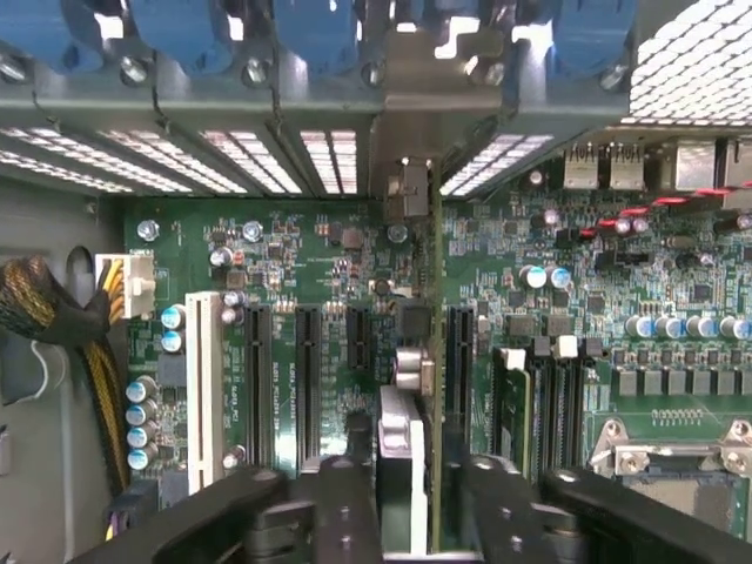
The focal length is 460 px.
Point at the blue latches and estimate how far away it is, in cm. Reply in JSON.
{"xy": [189, 29], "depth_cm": 6.6}
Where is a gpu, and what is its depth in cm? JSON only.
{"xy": [434, 353], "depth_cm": 12.1}
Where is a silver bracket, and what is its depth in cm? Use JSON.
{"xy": [442, 78], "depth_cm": 7.7}
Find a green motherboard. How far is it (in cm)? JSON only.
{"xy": [294, 257], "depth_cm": 18.9}
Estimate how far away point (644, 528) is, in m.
0.080
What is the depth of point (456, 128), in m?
0.089
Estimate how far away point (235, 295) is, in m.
0.183
